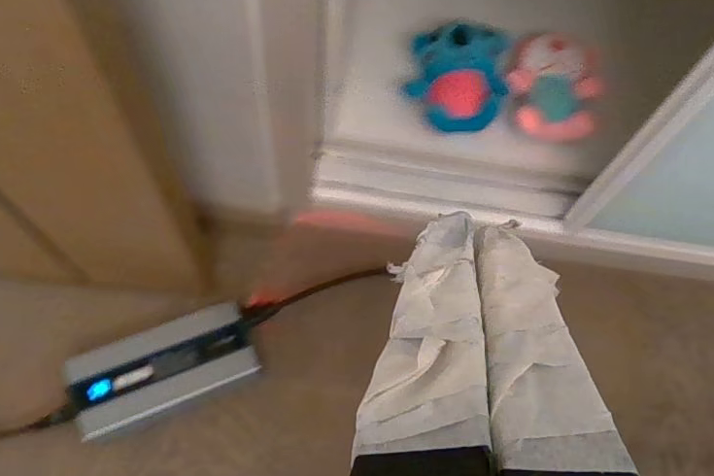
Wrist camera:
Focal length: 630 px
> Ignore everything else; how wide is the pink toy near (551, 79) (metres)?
0.133
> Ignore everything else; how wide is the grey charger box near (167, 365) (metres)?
0.106
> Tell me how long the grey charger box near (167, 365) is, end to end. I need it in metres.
0.220
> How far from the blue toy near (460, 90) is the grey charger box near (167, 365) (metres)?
0.541
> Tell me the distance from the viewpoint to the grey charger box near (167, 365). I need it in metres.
0.803
